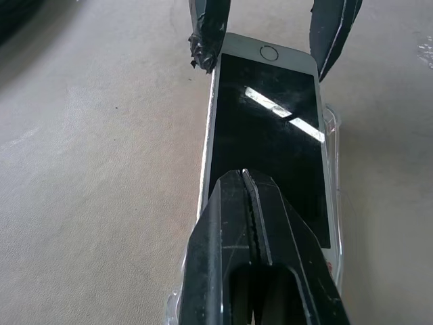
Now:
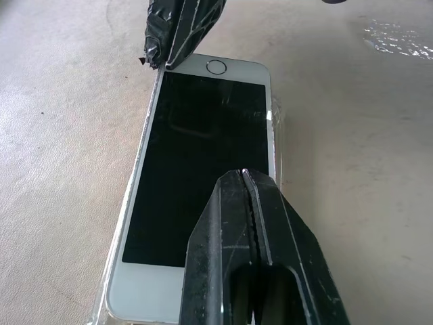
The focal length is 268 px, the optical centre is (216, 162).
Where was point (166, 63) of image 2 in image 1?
moved
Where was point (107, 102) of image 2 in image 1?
[174, 102]
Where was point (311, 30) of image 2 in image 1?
[364, 44]
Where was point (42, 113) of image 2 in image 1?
[116, 108]
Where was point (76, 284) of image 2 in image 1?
[150, 264]
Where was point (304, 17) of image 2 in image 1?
[357, 30]
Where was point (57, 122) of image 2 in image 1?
[130, 117]
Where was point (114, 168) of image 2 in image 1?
[181, 163]
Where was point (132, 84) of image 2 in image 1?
[195, 86]
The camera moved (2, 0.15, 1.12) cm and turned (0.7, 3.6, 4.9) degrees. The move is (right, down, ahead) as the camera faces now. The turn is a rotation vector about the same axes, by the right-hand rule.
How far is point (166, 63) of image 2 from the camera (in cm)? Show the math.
Same point in image 1: it moved, so can't triangulate
Depth by eye ~ 11.7 cm
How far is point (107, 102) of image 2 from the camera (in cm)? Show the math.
Same point in image 1: (174, 102)
Lens distortion: small
With the camera's turn undone = (174, 102) rotated by (-0.7, -3.6, -4.9) degrees = (152, 109)
Shift in x = 152 - 107 = 45 px
Pixels from centre = 152 - 216 = -64 px
Depth = (focal length * move right - pixels from centre * move ahead) / shift = (268 * 2 - (-64) * 1.12) / 45 = (536 - (-71.68)) / 45 = 607.68 / 45 = 13.5 cm
